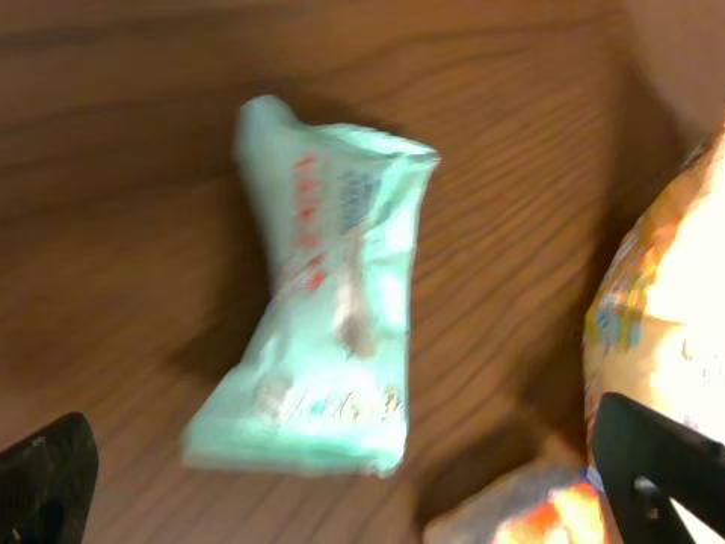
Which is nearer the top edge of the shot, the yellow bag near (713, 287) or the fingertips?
the yellow bag near (713, 287)

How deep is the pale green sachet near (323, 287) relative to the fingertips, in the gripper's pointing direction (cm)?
6.0

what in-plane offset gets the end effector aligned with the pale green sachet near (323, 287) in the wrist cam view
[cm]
0.3 left, 0.5 up

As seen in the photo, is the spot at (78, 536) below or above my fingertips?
below

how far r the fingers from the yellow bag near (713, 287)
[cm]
23.4

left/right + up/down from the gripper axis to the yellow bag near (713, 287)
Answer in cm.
18.4 right, 3.4 down

